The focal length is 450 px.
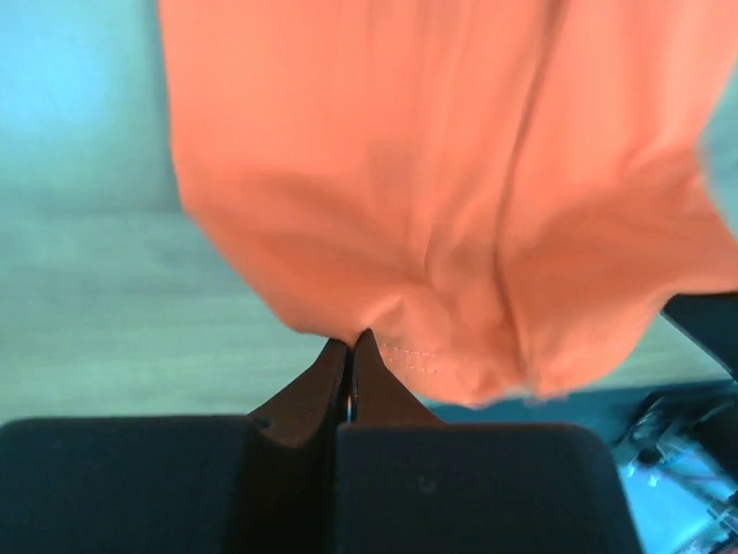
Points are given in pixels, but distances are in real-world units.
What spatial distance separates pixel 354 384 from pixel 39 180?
0.136 meters

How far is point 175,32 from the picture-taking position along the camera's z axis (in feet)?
0.446

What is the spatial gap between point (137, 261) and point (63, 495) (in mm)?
168

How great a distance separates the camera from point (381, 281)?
0.654ft

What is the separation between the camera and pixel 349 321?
0.562 feet

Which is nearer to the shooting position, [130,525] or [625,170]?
[130,525]

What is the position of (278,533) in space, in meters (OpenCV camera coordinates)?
(-0.010, 0.026, 0.047)

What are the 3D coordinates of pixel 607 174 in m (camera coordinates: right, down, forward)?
(0.113, -0.052, 0.215)

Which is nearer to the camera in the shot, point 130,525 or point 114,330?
point 130,525

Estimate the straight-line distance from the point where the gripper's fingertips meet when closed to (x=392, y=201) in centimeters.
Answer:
6.8

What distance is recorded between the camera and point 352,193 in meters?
0.185

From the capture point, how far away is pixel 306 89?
0.515ft

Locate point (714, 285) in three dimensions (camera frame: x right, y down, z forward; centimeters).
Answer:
(12.7, 0.1, 16.6)

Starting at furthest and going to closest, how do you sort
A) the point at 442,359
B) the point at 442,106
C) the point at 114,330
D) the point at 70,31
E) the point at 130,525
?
the point at 442,359 → the point at 114,330 → the point at 442,106 → the point at 70,31 → the point at 130,525

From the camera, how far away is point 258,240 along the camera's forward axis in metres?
0.180

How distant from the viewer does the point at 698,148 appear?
0.214 meters

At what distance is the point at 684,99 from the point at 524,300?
11.3 cm

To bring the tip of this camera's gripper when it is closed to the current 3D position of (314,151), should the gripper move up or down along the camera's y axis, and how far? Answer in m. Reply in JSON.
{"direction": "up", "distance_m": 0.066}

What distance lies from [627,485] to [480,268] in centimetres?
41.7

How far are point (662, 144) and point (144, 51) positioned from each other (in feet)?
0.712

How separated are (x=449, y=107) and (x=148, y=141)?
0.364 ft

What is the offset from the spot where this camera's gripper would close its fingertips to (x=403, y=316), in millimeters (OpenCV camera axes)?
(20, -1, 53)

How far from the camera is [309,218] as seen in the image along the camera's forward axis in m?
0.184

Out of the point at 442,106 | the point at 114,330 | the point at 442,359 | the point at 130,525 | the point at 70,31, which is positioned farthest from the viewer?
the point at 442,359

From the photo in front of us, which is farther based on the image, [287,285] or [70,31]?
[287,285]

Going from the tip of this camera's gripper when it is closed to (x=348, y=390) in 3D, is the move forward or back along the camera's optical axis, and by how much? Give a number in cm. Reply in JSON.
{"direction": "back", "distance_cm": 5.4}

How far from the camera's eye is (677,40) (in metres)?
0.182
